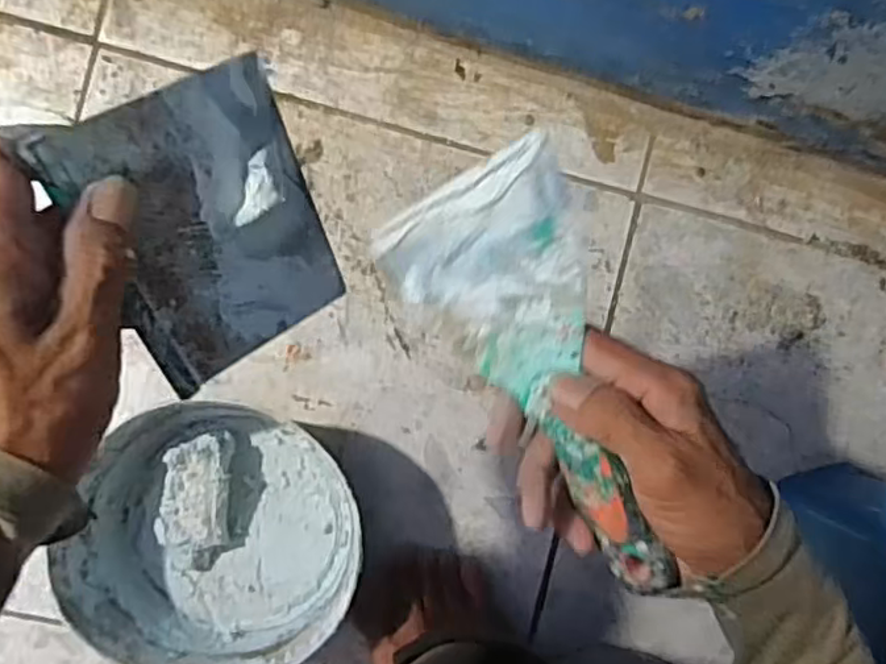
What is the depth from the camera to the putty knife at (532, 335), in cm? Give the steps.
Edge pixels: (442, 184), (680, 581)
Physical size across the view: about 20.6 cm
Size in the image = sqrt((680 - 442)^2 + (581 - 184)^2) = 463 px
Focal length: about 760 px
Depth = focal length * physical size / size in the image = 760 * 20.6 / 463 = 33.8 cm
